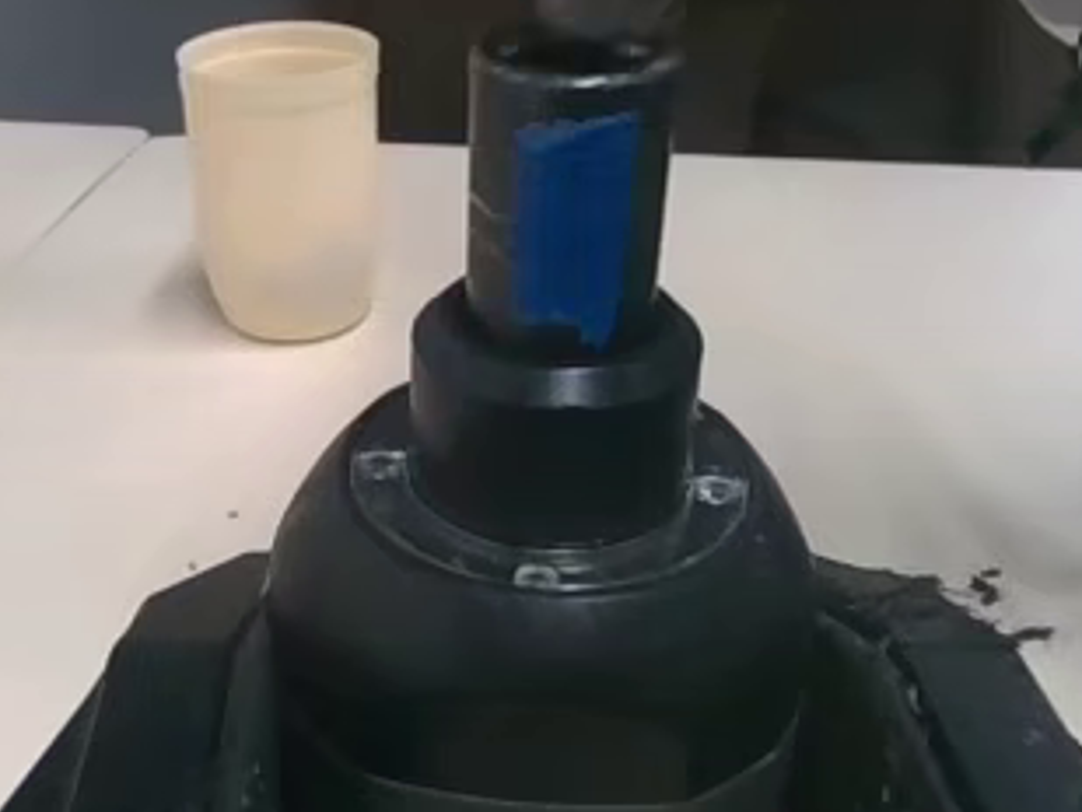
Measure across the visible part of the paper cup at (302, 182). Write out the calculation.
True span ~ 5.9 cm
Edges: (190, 182), (379, 182)
Span in pixels = 379 - 190 = 189 px
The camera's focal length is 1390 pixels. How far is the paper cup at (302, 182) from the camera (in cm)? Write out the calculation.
Depth = focal length * true span / span in pixels = 1390 * 5.9 / 189 = 43.4 cm
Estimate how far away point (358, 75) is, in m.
0.410
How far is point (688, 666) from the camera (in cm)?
7.3
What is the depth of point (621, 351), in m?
0.072
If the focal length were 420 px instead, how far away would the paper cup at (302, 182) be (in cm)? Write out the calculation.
Depth = focal length * true span / span in pixels = 420 * 5.9 / 189 = 13.1 cm
